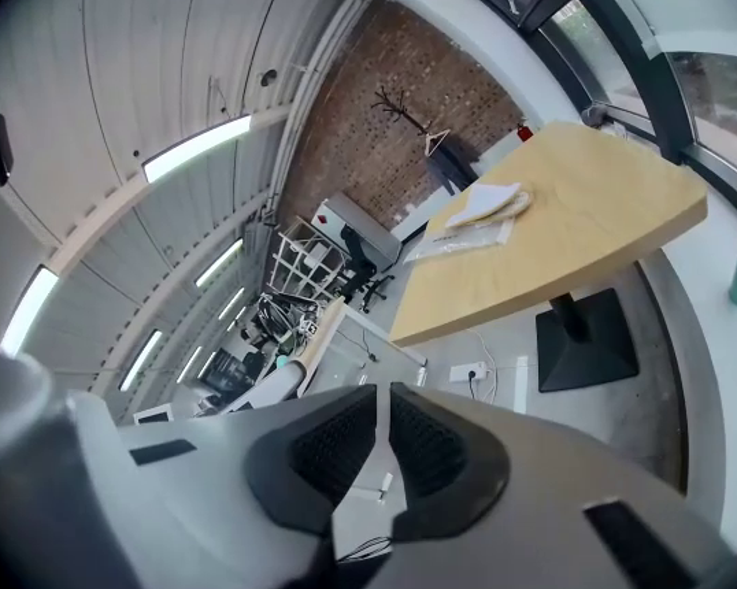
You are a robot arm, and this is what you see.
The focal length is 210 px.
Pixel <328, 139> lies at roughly 2.665 m from the camera.
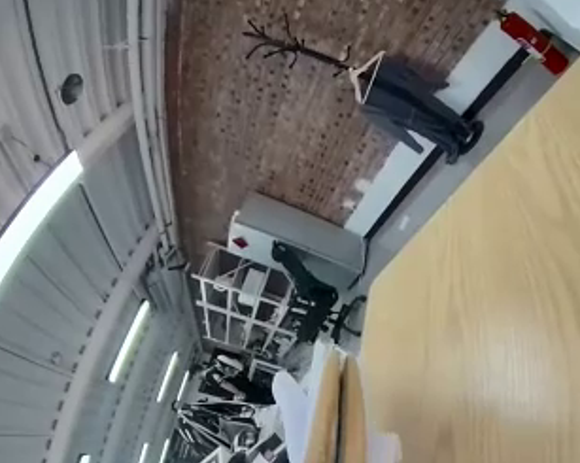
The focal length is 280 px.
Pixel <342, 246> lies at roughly 3.223 m from the camera.
